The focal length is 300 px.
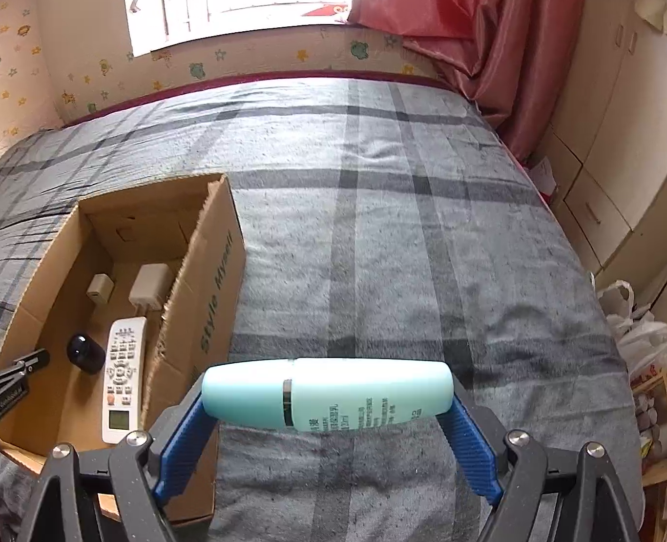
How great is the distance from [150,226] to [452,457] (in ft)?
1.311

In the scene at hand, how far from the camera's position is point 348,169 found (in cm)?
47.6

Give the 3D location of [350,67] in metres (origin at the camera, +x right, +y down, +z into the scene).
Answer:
(0.072, -0.856, 1.051)

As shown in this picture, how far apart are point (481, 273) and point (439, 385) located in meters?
0.284

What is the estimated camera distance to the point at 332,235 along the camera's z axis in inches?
14.80

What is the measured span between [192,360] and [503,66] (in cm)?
124.6

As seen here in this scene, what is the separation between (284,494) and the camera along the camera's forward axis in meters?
0.187

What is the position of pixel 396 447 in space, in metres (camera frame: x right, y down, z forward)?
(0.053, 0.144, 0.213)

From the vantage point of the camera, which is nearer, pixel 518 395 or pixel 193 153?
pixel 518 395

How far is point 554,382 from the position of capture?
0.760ft

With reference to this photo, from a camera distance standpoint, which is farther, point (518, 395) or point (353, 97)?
point (353, 97)

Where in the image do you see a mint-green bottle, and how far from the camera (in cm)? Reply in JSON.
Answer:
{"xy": [329, 392], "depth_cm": 8.6}

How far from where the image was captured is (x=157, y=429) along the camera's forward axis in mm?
72

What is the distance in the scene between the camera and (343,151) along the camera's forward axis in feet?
1.692

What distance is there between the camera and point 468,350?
10.59 inches

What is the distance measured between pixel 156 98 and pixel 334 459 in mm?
1424

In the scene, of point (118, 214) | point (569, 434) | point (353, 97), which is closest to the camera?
point (569, 434)

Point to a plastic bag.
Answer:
(642, 331)

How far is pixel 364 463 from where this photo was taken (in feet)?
0.673
